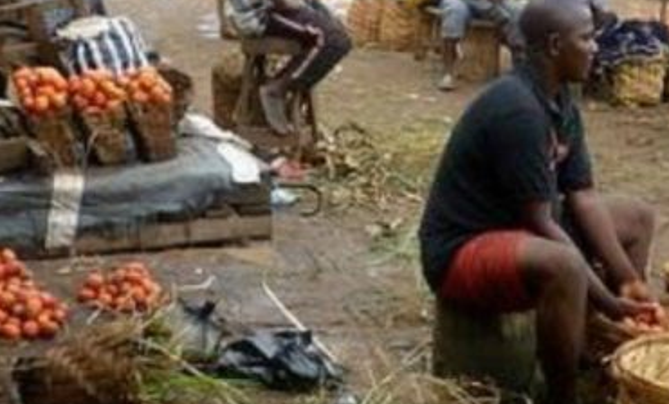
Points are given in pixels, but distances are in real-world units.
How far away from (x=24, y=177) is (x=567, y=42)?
286 cm

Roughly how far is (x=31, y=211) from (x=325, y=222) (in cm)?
166

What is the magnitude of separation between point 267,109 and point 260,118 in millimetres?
167

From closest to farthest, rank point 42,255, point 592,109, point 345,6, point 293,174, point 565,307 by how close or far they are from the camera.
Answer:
1. point 565,307
2. point 42,255
3. point 293,174
4. point 592,109
5. point 345,6

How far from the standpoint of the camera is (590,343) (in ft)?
14.3

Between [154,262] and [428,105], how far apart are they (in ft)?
15.2

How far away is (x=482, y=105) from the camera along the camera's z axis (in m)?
4.26

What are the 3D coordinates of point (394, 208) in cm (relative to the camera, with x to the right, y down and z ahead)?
(33, 4, 732)

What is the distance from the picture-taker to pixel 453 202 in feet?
14.3

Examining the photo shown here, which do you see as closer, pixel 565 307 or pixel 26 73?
pixel 565 307

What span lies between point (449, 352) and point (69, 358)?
1.24 metres

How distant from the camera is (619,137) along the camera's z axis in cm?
943

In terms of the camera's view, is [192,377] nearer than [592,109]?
Yes

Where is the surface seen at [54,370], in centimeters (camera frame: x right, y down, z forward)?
(-83, 50, 403)

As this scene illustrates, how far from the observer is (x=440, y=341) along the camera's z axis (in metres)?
4.46

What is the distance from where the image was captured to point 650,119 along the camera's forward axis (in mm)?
10041

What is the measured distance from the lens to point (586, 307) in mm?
4237

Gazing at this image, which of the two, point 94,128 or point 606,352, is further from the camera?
point 94,128

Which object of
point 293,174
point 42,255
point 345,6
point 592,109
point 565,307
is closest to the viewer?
point 565,307

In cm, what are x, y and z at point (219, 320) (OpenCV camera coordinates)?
(-42, 43, 486)

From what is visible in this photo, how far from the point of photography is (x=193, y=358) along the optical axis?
4.52 meters

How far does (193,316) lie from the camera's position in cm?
464

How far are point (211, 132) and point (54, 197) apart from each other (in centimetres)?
118
